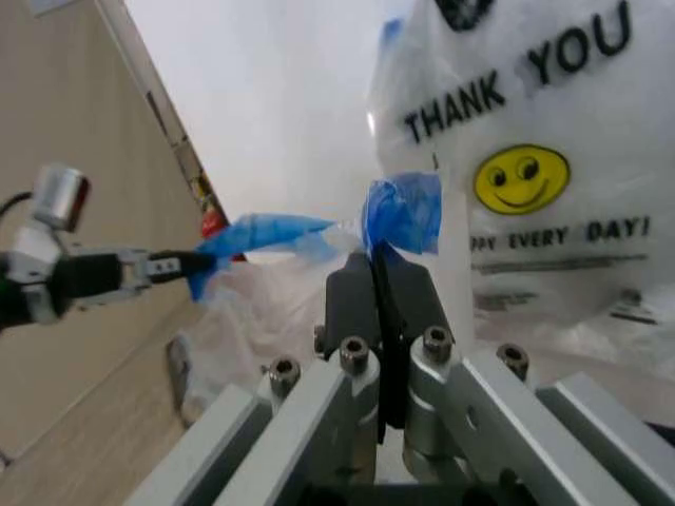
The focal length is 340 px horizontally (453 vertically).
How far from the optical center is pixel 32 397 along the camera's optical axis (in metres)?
1.73

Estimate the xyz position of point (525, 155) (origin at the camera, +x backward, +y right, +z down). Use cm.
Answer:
(-37.5, 21.2, -8.3)

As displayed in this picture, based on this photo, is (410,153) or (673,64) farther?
(410,153)

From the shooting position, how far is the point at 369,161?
1.870 ft

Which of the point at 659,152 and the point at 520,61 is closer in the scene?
the point at 659,152

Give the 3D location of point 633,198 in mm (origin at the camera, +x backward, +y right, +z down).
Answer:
(-318, 283, -40)

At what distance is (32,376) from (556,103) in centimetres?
232.2

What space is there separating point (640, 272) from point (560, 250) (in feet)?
0.23

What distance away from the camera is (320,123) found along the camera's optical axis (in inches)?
23.88

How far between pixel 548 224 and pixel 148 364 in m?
1.98

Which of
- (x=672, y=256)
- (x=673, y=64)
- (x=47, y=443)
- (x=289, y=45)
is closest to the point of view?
(x=673, y=64)

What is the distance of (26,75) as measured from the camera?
173.0cm

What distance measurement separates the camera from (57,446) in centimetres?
160.5

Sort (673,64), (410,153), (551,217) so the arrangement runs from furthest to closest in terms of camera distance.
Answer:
1. (410,153)
2. (551,217)
3. (673,64)

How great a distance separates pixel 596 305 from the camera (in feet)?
1.23

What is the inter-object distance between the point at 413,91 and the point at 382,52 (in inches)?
2.31

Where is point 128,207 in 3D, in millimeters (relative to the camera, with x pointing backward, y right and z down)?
(-2063, -1247, -221)

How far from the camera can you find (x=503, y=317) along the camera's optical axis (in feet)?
1.50

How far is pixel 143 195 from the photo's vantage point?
2126mm

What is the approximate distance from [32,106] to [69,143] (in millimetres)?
190

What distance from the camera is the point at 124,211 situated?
2049mm

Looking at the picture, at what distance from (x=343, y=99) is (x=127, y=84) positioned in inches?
80.95

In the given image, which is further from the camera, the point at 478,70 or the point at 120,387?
the point at 120,387
